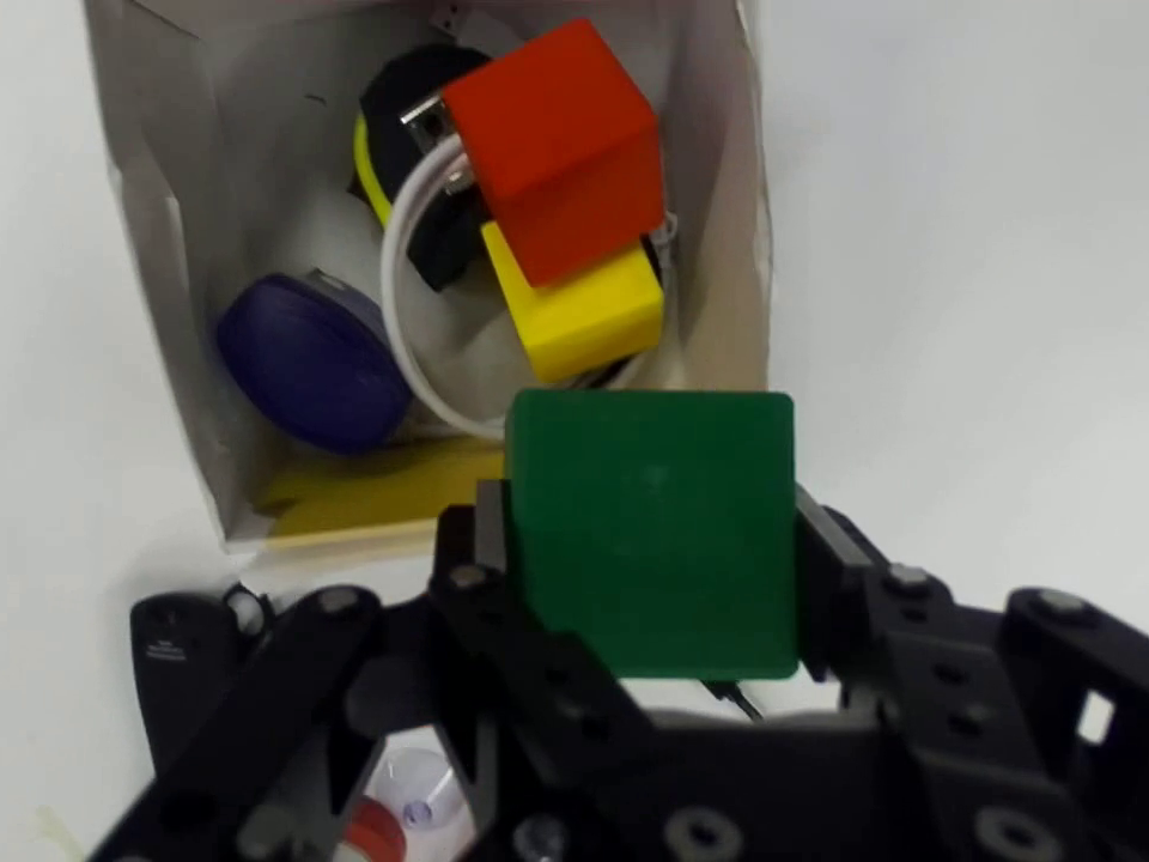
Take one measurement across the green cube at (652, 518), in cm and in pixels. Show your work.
True size: about 5.1 cm
Opposite edges: (652, 392), (652, 678)
Size in pixels = 678 - 392 = 286 px
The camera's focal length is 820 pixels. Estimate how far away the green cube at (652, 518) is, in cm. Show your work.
Distance from the camera = focal length * true size / size in pixels = 820 * 5.1 / 286 = 14.6 cm
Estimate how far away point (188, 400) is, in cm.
26.2
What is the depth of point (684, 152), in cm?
29.8
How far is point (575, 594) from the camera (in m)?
0.146
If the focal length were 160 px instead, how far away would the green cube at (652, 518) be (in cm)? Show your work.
Distance from the camera = focal length * true size / size in pixels = 160 * 5.1 / 286 = 2.9 cm
